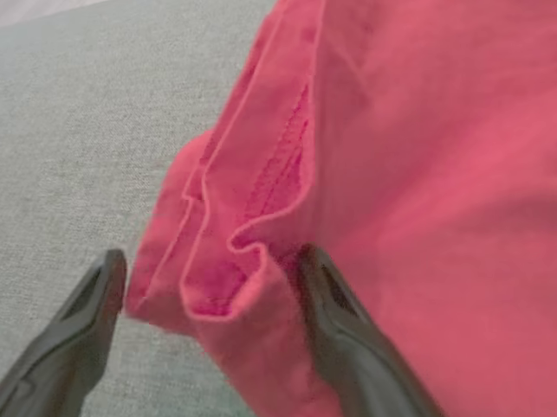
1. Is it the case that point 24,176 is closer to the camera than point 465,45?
No
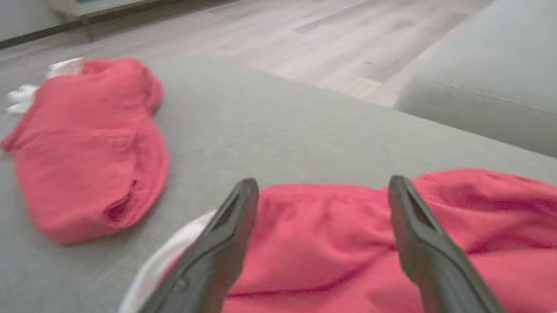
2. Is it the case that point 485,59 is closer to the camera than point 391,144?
No
